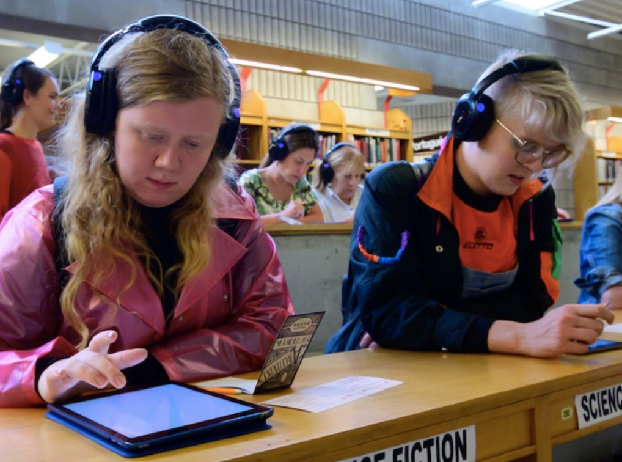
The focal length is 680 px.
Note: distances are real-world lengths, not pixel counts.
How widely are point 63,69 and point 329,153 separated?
582 cm

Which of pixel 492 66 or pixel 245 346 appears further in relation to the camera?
pixel 492 66

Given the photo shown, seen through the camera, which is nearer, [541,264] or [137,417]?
[137,417]

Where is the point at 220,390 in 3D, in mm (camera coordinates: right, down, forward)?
(-142, 250, 1060)

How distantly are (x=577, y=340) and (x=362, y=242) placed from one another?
0.52 m

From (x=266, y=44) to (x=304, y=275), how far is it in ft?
12.0

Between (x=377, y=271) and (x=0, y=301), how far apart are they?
0.77 m

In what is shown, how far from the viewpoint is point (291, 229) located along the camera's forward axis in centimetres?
309

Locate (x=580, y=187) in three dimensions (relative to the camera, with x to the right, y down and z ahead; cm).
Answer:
(369, -59, 933)

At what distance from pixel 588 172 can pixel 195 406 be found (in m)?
9.27

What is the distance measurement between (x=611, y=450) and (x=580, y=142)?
0.95 m

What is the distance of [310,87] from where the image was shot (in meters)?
7.62

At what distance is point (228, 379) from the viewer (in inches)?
46.0

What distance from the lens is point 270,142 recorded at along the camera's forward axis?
6.78m

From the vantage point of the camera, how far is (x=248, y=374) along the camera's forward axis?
1.23 m

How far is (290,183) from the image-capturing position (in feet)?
13.5

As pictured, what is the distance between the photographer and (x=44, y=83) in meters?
2.88

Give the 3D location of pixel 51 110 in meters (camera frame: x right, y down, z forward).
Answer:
(-1.11, -0.51, 2.92)

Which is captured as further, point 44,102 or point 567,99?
point 44,102

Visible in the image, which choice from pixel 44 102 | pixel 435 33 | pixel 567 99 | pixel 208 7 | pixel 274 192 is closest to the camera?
pixel 567 99

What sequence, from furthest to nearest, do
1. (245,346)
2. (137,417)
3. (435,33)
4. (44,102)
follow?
(435,33)
(44,102)
(245,346)
(137,417)

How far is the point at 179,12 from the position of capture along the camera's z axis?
5643 millimetres

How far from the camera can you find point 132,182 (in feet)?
3.89
